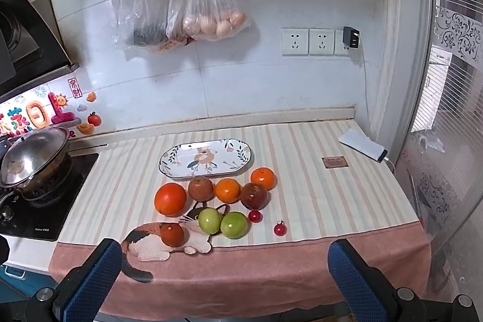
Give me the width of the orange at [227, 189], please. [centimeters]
6.2 cm
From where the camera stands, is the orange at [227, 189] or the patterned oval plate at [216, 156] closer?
The orange
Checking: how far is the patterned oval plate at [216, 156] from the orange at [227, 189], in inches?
7.1 in
